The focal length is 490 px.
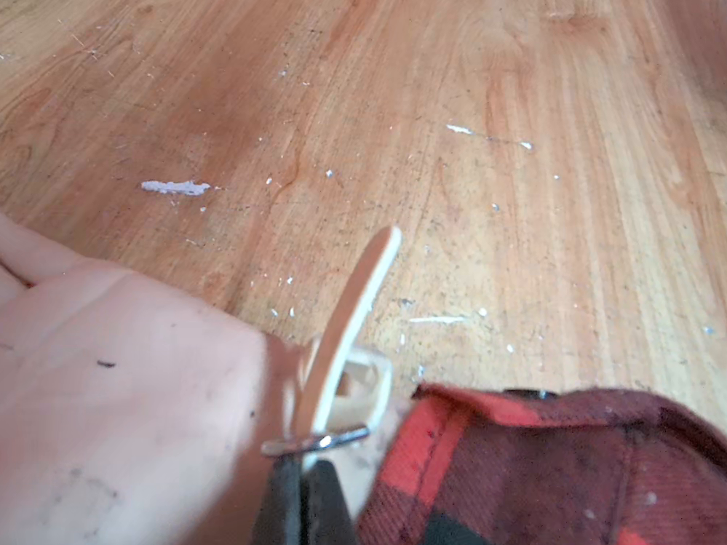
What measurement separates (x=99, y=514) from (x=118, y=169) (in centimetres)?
14.0

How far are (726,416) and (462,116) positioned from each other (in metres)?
0.154

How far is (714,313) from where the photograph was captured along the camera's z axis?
0.699 feet

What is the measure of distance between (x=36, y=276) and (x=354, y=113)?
15.7 centimetres

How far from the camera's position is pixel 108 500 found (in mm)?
98

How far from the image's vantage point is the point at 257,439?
0.108 meters

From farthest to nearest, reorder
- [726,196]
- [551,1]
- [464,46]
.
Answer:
[551,1] > [464,46] > [726,196]

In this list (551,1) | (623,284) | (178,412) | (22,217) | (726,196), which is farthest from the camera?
(551,1)

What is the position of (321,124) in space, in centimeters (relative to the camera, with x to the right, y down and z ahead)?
(-2.1, -6.9, 23.2)

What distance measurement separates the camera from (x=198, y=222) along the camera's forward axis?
0.189 m

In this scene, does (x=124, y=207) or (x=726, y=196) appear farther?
(x=726, y=196)

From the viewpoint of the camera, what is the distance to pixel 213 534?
0.104m

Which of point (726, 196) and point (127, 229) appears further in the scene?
point (726, 196)

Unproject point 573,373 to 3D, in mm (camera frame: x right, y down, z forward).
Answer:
(71, 31, 186)

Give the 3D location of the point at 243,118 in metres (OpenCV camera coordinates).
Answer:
(-0.059, -0.070, 0.225)

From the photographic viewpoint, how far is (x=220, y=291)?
0.574ft

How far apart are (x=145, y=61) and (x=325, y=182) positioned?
0.396 feet

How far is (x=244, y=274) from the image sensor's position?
18.1cm

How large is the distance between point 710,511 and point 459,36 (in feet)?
0.840

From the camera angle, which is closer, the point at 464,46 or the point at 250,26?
the point at 250,26

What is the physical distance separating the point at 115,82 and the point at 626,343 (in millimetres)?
247

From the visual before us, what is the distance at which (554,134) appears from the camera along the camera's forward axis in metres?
0.258

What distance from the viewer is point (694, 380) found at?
0.194 meters
